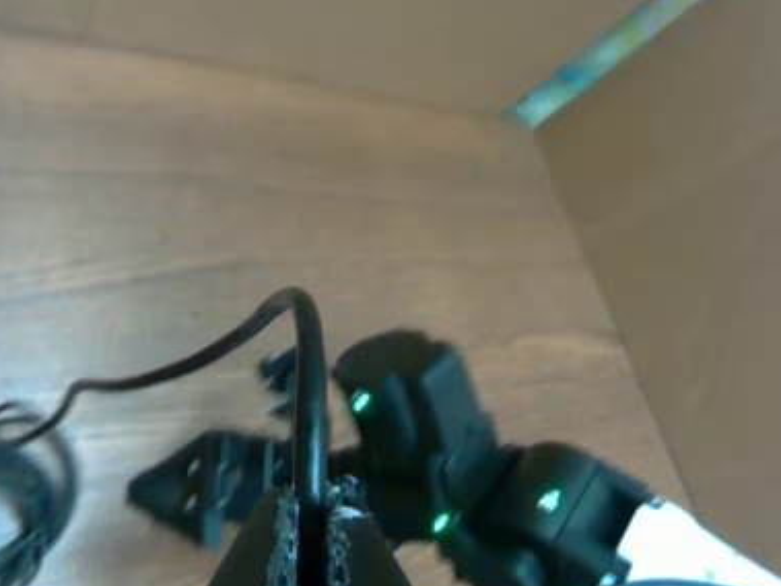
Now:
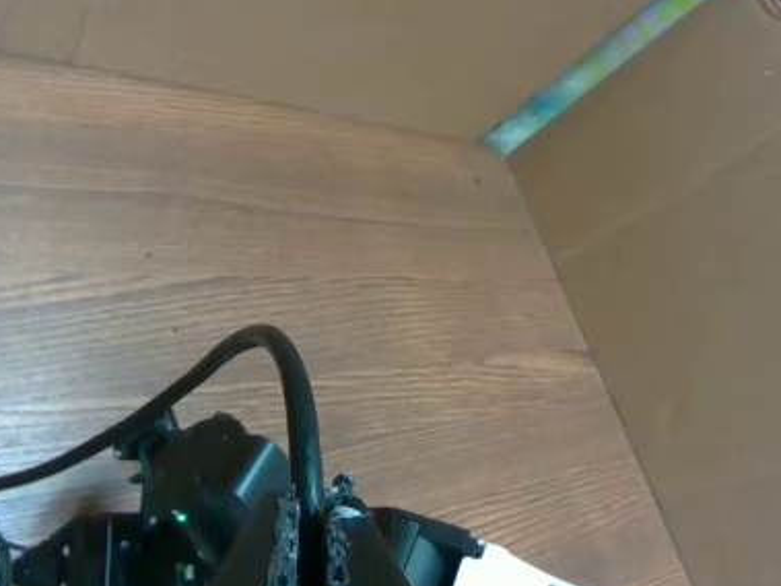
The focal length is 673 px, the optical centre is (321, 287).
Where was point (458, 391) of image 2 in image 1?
[482, 374]
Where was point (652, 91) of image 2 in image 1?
[688, 62]
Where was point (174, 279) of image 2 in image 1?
[191, 263]
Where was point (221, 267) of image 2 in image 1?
[239, 249]
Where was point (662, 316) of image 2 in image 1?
[694, 297]
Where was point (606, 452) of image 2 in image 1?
[633, 437]
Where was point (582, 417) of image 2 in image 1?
[608, 401]
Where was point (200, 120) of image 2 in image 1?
[217, 97]
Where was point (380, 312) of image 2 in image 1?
[402, 294]
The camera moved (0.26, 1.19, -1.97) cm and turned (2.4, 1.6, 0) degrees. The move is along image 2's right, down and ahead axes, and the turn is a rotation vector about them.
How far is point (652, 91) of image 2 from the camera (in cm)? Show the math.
Same point in image 1: (688, 62)
Lens distortion: small
With the camera's turn undone = (688, 62) rotated by (-2.4, -1.6, 0) degrees = (659, 96)
Shift in x = 659 - 652 = 7 px, too small to triangulate
Depth by eye ≈ 97.5 cm
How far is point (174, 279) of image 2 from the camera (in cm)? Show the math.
Same point in image 1: (191, 263)
Lens distortion: small
With the camera's turn undone = (191, 263) rotated by (-2.4, -1.6, 0) degrees = (171, 291)
Shift in y = 291 - 279 = 12 px
Pixels from centre = 291 - 287 = 4 px
Depth = (focal length · move down - pixels from centre · move ahead) / shift = (673 · 1.19 - 4 · (-1.97)) / 12 = (800.87 - (-7.88)) / 12 = 808.75 / 12 = 67.4 cm
